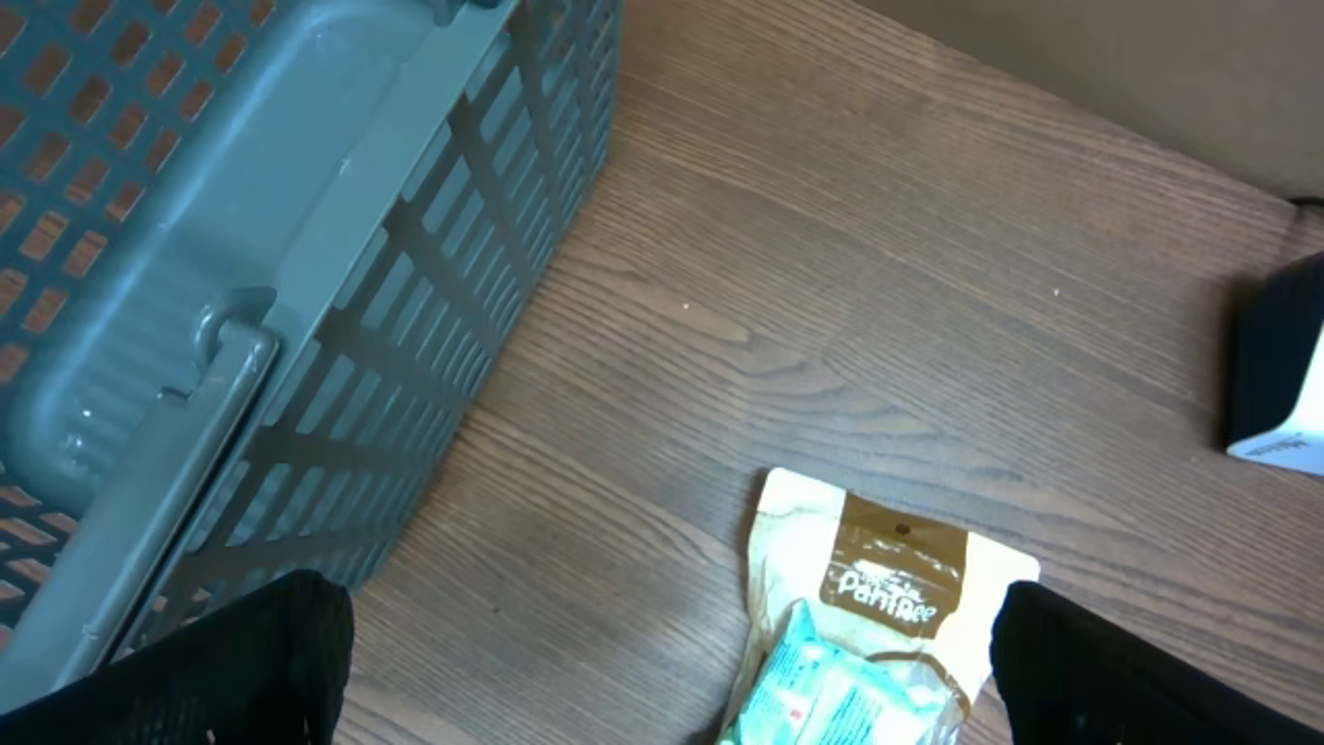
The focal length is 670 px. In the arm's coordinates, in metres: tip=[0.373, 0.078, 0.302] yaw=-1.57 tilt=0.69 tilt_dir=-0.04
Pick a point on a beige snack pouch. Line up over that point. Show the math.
Beige snack pouch: pixel (880, 582)
Going straight down, the gripper lands at: (643, 550)
Offset right in the picture ≈ 0.125 m
Offset up in the picture ≈ -0.014 m
Picture right, in the arm's axes = (cos(yaw), sin(yaw)) = (cos(-1.57), sin(-1.57)) = (0.001, -1.000)
Picture up, in the arm's axes = (-sin(yaw), cos(yaw)) = (1.000, 0.001)
Move = offset right · picture right + offset up · picture up = 0.125 · (0.001, -1.000) + (-0.014) · (1.000, 0.001) = (-0.014, -0.125) m
New position = tip + move = (0.373, 0.078) + (-0.014, -0.125) = (0.359, -0.047) m
Distance to move = √((-0.014)² + (-0.125)²) = 0.126 m
Lined up to begin with (within 0.02 m)? 0.126 ≥ 0.02, so no
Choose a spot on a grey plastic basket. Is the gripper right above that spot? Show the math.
Grey plastic basket: pixel (301, 166)
Going straight down, the gripper lands at: (643, 550)
Offset right in the picture ≈ -0.224 m
Offset up in the picture ≈ 0.235 m
Picture right, in the arm's axes = (cos(yaw), sin(yaw)) = (cos(-1.57), sin(-1.57)) = (0.001, -1.000)
Picture up, in the arm's axes = (-sin(yaw), cos(yaw)) = (1.000, 0.001)
Move = offset right · picture right + offset up · picture up = -0.224 · (0.001, -1.000) + 0.235 · (1.000, 0.001) = (0.235, 0.224) m
New position = tip + move = (0.373, 0.078) + (0.235, 0.224) = (0.608, 0.302) m
Distance to move = √(0.235² + 0.224²) = 0.325 m
Lined up (within 0.02 m)? 0.325 ≥ 0.02, so no
